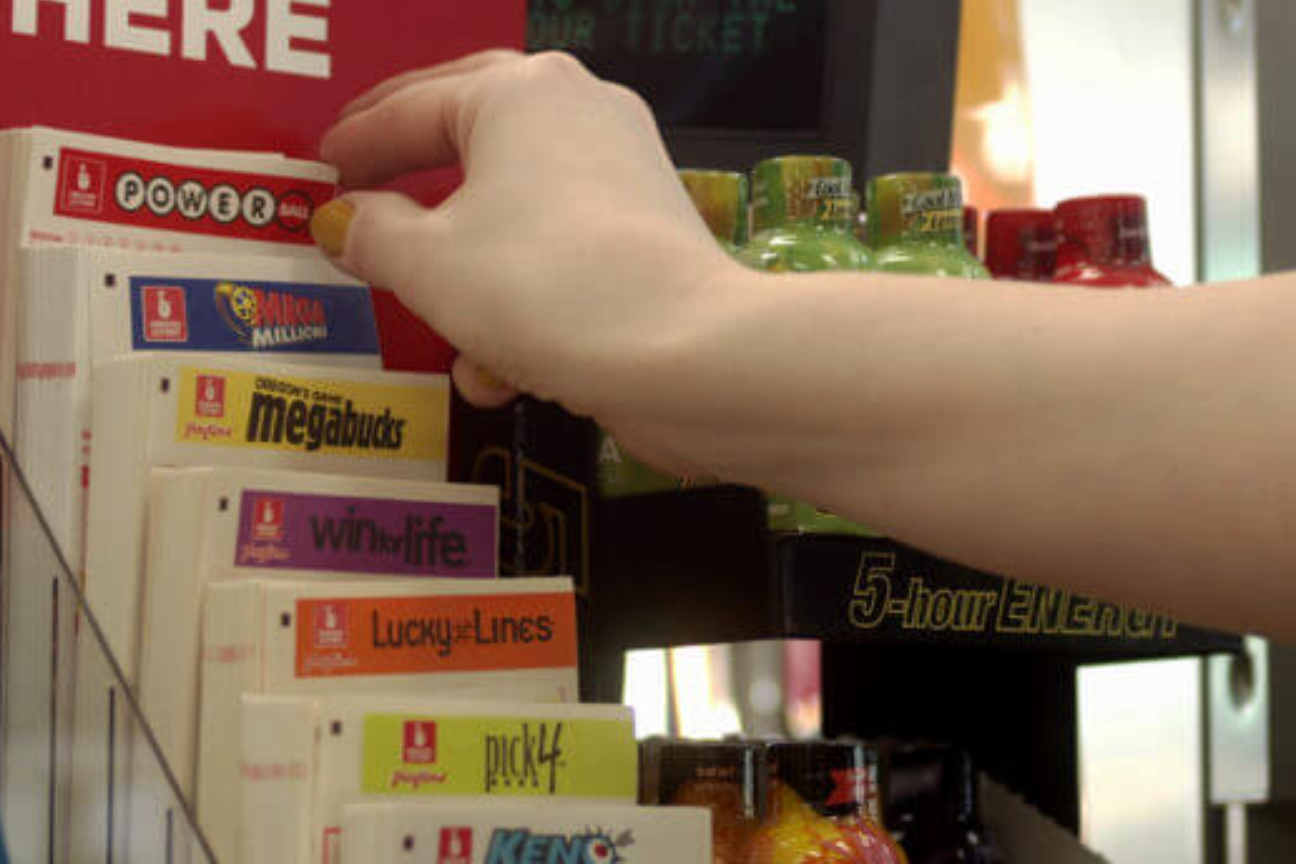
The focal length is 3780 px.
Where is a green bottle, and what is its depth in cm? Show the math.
Location: (804, 242)
Edges: (804, 156), (804, 528)
Size in the image = 528 − 156 = 372 px
True size ≈ 9.5 cm
Depth = focal length × true size ÷ size in the image = 3780 × 9.5 ÷ 372 = 96.5 cm
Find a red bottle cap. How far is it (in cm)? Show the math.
Location: (1106, 242)
Edges: (1058, 214), (1169, 282)
Size in the image = √((1169 − 1058)² + (282 − 214)²) = 130 px
True size ≈ 3.5 cm
Depth = focal length × true size ÷ size in the image = 3780 × 3.5 ÷ 130 = 101.8 cm
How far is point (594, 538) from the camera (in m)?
0.965
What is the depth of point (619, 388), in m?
0.801
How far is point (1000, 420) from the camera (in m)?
0.771
